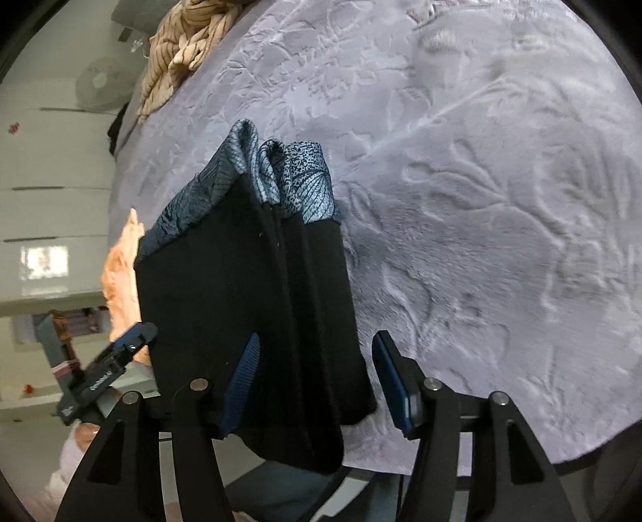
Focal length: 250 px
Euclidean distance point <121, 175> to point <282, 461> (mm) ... 931
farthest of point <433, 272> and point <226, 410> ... point <433, 272>
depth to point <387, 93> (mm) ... 131
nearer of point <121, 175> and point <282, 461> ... point <282, 461>
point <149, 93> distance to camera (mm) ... 456
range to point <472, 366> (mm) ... 105
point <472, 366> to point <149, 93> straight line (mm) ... 893
